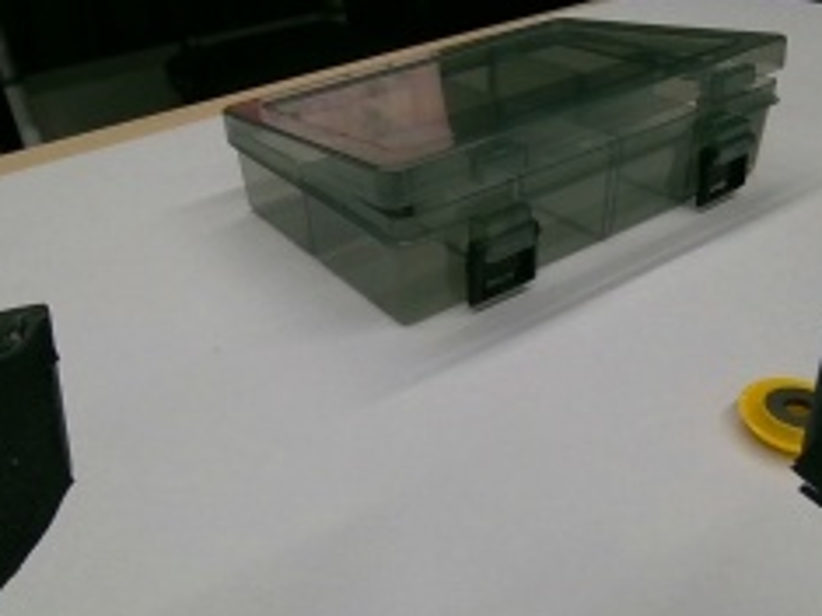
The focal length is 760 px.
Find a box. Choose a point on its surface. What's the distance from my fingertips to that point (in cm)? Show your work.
Where the fingertips would meet: at (448, 342), depth ≈ 11.2 cm
Box: at (445, 166), depth ≈ 23.6 cm
Forward = object depth − fingertip depth = 23.6 − 11.2 = 12.4 cm
Right of the fingertips ≈ 1.0 cm
Down from the fingertips ≈ -5.2 cm
Distance = √(forward² + right² + down²) = √(12.4² + 1.0² + (-5.2)²) = 13.5 cm
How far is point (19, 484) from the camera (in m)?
0.081
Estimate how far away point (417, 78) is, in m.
0.361
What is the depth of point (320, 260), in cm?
30.1
